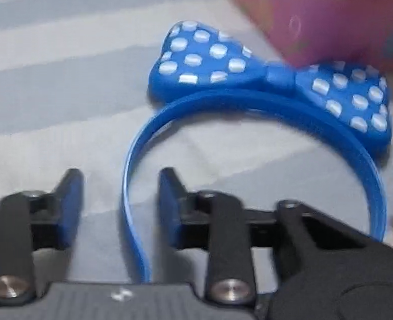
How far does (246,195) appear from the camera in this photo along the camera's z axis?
17.3 cm

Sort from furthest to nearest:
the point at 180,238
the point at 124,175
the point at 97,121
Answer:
1. the point at 97,121
2. the point at 124,175
3. the point at 180,238

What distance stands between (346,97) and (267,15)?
98mm

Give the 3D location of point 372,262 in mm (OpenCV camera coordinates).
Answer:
(39, 23, 74)

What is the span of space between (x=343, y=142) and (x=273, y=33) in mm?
109

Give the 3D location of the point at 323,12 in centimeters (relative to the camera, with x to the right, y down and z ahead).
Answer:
(8.0, -8.5, 20.9)

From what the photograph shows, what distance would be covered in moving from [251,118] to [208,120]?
0.079 ft

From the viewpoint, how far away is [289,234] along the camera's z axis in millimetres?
89

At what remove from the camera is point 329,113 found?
19.8 centimetres

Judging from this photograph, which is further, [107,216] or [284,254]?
[107,216]

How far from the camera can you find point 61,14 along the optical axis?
0.268 metres

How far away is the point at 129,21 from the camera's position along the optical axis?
0.268 meters

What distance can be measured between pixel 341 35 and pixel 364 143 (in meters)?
0.071

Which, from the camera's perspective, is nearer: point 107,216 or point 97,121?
point 107,216

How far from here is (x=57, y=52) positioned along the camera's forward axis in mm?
231

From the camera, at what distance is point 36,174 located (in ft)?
0.540

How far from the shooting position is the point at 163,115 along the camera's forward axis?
7.47 inches
